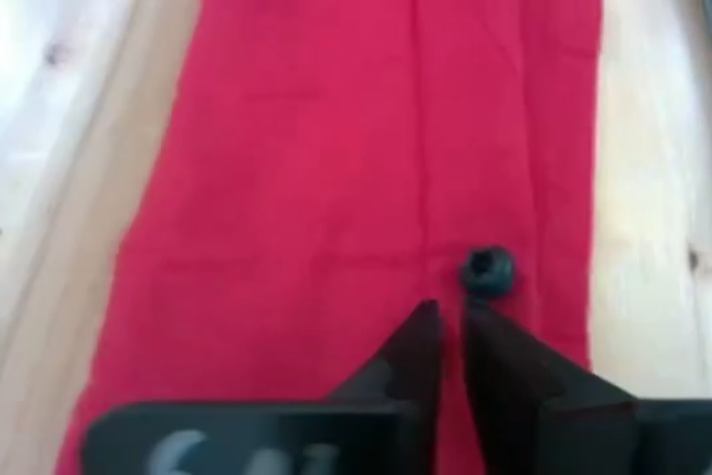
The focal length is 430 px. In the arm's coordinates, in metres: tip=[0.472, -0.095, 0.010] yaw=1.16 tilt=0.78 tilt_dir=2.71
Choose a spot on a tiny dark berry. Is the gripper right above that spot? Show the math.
Tiny dark berry: at (487, 269)
Spot straight below the gripper: (445, 322)
Error right in the picture ≈ 0.011 m
Error up in the picture ≈ 0.012 m
Picture right, in the arm's axes = (cos(yaw), sin(yaw)) = (cos(1.16), sin(1.16)) = (0.399, 0.917)
Picture up, in the arm's axes = (-sin(yaw), cos(yaw)) = (-0.917, 0.399)
Move = error right × picture right + error up × picture up = 0.011 × (0.399, 0.917) + 0.012 × (-0.917, 0.399) = (-0.007, 0.015) m
Target = tip + move = (0.472, -0.095) + (-0.007, 0.015) = (0.465, -0.080) m
Length of the move = √((-0.007)² + 0.015²) = 0.017 m
Lined up (within 0.02 m)? 0.017 < 0.02, so yes
